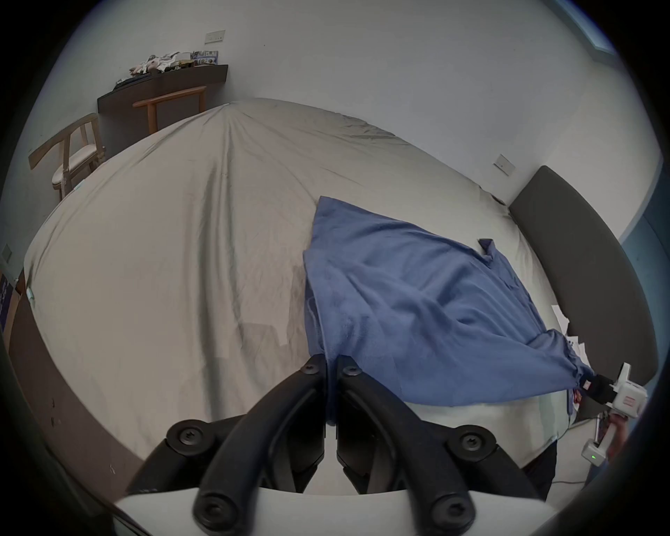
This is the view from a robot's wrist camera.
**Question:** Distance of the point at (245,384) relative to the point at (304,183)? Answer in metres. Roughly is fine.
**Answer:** It's about 0.38 m.

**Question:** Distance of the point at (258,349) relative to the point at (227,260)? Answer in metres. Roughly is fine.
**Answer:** It's about 0.12 m.

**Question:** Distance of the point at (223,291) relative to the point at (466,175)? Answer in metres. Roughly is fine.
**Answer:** It's about 1.51 m.

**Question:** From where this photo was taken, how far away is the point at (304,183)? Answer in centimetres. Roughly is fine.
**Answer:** Somewhere near 39 cm.

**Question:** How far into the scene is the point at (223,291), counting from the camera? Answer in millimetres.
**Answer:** It's roughly 215 mm from the lens.

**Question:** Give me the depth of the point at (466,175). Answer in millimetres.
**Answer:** Close to 1076 mm.

